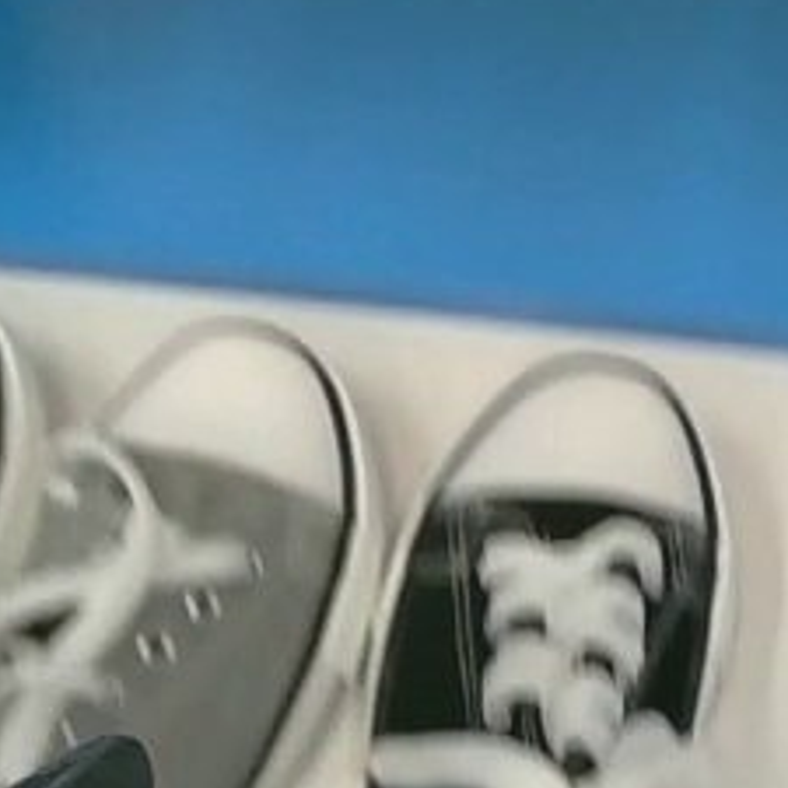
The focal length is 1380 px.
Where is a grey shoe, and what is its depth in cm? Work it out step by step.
Pixel: (187, 618)
Opposite edges: (32, 563), (312, 737)
Span in the image = sqrt((312 - 32)^2 + (737 - 563)^2) = 330 px
Physical span: about 8.0 cm
Distance = focal length * physical span / span in the image = 1380 * 8.0 / 330 = 33.5 cm
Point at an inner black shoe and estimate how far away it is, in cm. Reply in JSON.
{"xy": [551, 646], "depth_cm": 30.2}
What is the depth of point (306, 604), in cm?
34.8
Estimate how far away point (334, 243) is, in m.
0.438
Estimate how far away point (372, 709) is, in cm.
34.0
